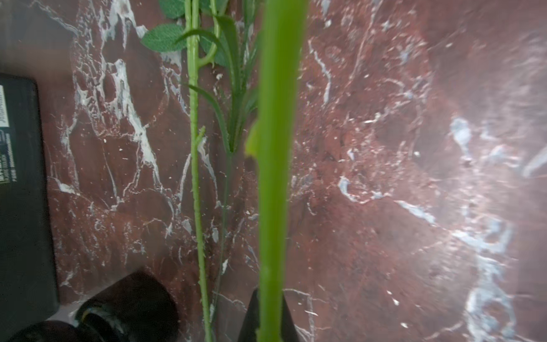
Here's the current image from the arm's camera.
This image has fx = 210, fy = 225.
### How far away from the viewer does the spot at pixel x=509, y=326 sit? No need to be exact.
around 12cm

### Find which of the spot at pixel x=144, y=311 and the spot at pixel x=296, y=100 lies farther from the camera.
the spot at pixel x=144, y=311

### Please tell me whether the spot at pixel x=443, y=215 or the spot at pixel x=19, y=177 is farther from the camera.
the spot at pixel x=19, y=177

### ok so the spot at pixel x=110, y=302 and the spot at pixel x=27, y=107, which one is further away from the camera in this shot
the spot at pixel x=27, y=107

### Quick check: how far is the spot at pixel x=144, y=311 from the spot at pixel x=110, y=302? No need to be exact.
around 3cm

